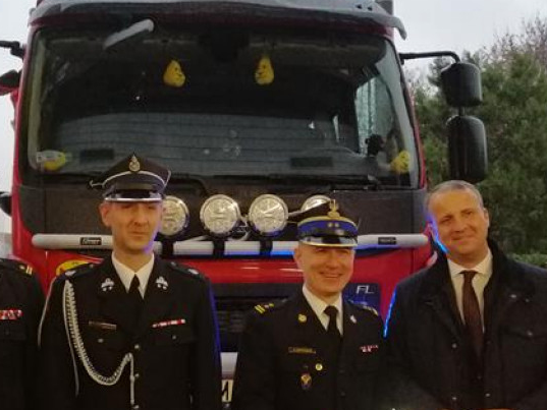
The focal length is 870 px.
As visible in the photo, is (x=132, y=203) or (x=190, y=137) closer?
(x=132, y=203)

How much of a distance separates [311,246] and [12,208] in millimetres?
1967

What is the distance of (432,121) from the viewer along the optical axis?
15.1m

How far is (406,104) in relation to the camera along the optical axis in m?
5.04

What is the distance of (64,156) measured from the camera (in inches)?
173

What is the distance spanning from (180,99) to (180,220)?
818 mm

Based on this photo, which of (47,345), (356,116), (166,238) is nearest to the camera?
(47,345)

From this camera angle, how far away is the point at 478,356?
3202 mm

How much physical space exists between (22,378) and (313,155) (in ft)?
7.56

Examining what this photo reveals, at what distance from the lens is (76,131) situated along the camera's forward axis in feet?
14.8

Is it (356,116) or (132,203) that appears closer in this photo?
(132,203)

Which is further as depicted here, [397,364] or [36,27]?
[36,27]

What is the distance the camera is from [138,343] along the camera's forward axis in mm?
2882

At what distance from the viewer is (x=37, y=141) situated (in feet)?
14.6

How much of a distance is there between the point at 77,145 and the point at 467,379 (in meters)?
2.33

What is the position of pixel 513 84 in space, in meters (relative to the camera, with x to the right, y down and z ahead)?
(3.98, -1.98, 15.18)

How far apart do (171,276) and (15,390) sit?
666mm

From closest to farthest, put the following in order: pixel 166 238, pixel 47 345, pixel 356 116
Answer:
pixel 47 345
pixel 166 238
pixel 356 116

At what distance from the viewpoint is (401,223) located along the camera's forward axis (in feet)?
15.2

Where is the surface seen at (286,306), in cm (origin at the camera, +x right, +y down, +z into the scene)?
(5, 37, 314)

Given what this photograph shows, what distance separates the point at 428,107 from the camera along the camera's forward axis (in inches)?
598

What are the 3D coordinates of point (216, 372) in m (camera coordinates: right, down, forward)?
(-0.20, 0.59, 2.99)

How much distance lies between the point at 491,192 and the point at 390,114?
10171mm
